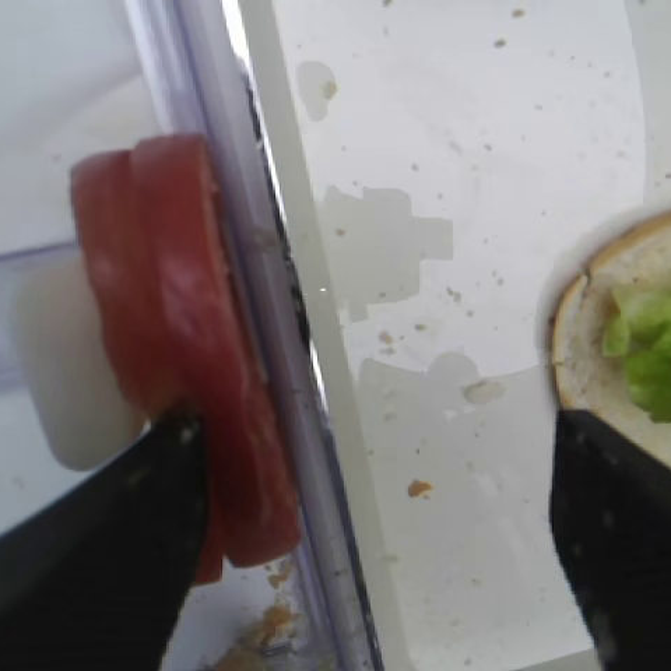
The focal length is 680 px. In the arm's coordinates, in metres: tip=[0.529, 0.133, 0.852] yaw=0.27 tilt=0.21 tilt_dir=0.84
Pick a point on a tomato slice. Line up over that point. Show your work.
Tomato slice: at (252, 482)
Spot straight below the gripper: (333, 339)
Offset right in the picture ≈ -0.023 m
Offset up in the picture ≈ -0.008 m
Picture right, in the arm's axes = (cos(yaw), sin(yaw)) = (cos(0.27), sin(0.27)) = (0.964, 0.267)
Picture up, in the arm's axes = (-sin(yaw), cos(yaw)) = (-0.267, 0.964)
Move = offset right * picture right + offset up * picture up = -0.023 * (0.964, 0.267) + (-0.008) * (-0.267, 0.964) = (-0.020, -0.014) m
Target = tip + move = (0.529, 0.133) + (-0.020, -0.014) = (0.509, 0.119) m
Length of the move = sqrt((-0.020)^2 + (-0.014)^2) = 0.024 m
Lined up to begin with (within 0.02 m)? 0.024 >= 0.02, so no
